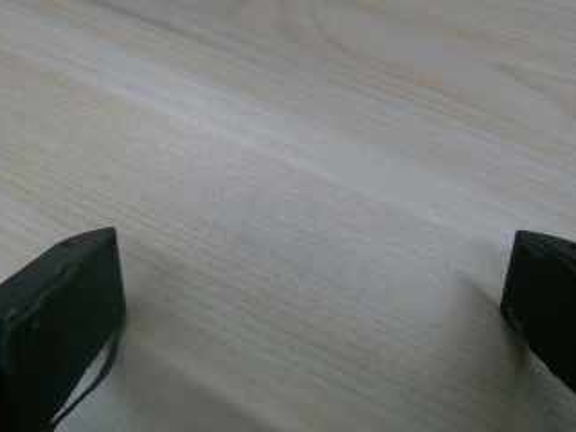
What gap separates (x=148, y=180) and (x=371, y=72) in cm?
8.3

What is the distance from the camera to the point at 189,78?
5.21 inches

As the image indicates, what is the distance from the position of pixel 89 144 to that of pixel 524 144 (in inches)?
5.32

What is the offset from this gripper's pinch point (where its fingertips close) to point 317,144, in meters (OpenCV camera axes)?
(0.004, -0.028, 0.008)

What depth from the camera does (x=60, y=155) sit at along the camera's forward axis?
0.383 ft

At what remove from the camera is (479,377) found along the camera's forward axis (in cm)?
9.2

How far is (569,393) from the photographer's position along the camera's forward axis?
91 mm

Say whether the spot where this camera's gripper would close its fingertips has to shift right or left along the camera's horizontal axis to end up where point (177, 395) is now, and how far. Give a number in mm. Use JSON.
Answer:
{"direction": "left", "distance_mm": 31}

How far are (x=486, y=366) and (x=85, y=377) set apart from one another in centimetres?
9.4

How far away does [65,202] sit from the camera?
4.32 inches

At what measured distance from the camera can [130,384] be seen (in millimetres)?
89

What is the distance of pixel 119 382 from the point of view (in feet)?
0.29

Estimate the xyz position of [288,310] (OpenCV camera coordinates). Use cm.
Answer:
(0.0, 2.3, 9.7)

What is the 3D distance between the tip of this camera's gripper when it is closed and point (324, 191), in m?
0.01

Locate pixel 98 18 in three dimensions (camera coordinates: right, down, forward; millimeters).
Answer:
(-72, -75, 145)

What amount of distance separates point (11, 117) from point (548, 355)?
15.8 cm

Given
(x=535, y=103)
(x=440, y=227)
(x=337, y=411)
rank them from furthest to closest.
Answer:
(x=535, y=103), (x=440, y=227), (x=337, y=411)

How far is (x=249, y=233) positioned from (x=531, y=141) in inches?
3.64

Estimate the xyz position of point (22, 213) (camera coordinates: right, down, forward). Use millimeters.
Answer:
(-75, -1, 108)

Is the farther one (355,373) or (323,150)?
(323,150)

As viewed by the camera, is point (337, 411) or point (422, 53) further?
point (422, 53)

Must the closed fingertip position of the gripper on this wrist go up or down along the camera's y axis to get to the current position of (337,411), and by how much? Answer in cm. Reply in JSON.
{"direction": "down", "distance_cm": 3.7}

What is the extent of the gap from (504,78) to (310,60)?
0.220ft

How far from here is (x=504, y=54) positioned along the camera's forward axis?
14.1 cm

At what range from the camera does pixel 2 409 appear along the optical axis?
51 mm

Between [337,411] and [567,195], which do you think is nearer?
[337,411]

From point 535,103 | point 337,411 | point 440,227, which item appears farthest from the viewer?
point 535,103
